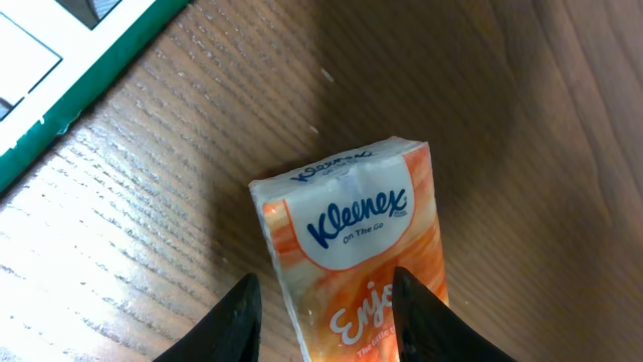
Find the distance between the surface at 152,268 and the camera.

Somewhere near 10 cm.

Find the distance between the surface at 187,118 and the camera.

Somewhere near 10 cm.

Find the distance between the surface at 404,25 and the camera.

Somewhere near 11 cm.

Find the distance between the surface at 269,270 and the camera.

Somewhere near 11 cm.

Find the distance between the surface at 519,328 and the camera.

Somewhere near 16 cm.

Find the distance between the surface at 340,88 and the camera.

Somewhere near 11 cm.

